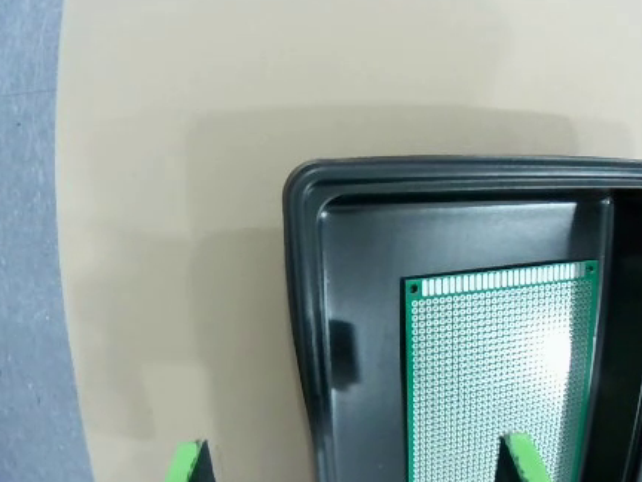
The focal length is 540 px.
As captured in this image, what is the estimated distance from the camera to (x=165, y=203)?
157 millimetres

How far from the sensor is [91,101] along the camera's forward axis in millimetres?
148

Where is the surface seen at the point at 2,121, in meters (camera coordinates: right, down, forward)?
(-0.592, -0.230, 0.862)

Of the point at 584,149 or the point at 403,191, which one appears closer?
the point at 403,191

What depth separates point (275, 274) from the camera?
0.168m

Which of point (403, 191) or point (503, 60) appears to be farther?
point (503, 60)

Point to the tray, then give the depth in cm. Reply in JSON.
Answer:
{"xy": [314, 366], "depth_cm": 14.2}

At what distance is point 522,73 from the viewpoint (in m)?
0.175

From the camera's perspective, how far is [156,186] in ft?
0.512

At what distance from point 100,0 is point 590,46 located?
17.3 cm

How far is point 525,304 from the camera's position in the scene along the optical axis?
7.33 inches

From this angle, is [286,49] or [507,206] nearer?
[286,49]

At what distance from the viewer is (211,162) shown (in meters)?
0.158

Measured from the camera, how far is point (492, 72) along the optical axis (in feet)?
0.565

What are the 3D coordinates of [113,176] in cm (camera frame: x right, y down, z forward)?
(-6.2, -2.0, 15.3)

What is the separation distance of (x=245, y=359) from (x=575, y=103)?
15.0 centimetres

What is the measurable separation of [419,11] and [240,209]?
8.7 centimetres

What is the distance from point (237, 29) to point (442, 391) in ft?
0.460
